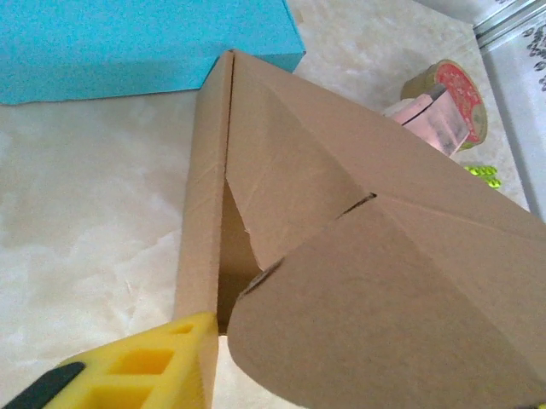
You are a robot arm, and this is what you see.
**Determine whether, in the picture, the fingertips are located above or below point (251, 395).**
above

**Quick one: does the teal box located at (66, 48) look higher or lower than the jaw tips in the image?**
higher

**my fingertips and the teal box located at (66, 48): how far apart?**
16.4 cm

